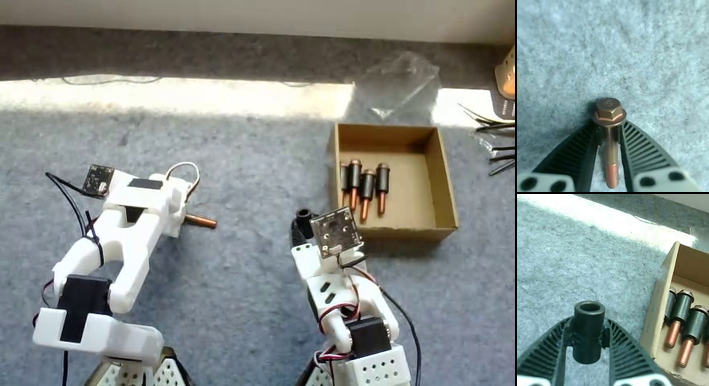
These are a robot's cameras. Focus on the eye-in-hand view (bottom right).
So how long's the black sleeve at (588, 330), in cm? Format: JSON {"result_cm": 3.9}
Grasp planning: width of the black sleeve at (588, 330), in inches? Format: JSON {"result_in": 0.7}
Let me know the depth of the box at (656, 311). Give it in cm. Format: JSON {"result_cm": 17.4}
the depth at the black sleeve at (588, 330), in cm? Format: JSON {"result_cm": 10.9}
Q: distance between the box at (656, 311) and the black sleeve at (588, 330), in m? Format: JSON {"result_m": 0.088}
